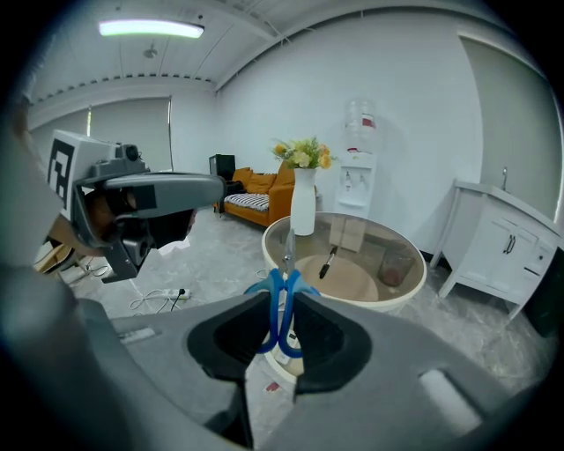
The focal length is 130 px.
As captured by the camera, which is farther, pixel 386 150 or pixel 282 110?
pixel 282 110

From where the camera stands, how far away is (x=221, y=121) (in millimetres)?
2385

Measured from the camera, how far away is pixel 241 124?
6.710 feet

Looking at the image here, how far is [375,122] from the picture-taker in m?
0.776

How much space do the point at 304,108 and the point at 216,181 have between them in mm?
1824

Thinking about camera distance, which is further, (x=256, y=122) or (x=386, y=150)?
(x=256, y=122)

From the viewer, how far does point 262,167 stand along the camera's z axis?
2043 millimetres

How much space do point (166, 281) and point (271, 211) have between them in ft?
3.428

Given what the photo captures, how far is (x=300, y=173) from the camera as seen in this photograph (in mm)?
414

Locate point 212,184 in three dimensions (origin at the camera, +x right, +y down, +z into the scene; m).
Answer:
(-0.060, -0.036, 0.103)

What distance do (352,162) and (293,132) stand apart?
975 millimetres

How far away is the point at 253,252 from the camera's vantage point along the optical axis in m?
1.195

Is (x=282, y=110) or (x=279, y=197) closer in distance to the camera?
(x=279, y=197)

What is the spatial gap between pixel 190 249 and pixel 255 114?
7.213ft

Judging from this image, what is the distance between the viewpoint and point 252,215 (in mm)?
1389

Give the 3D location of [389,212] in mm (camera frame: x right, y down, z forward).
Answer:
(1032, -130, 1082)

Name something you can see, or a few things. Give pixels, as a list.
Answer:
- blue scissors (283, 303)

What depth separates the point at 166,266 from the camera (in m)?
0.935
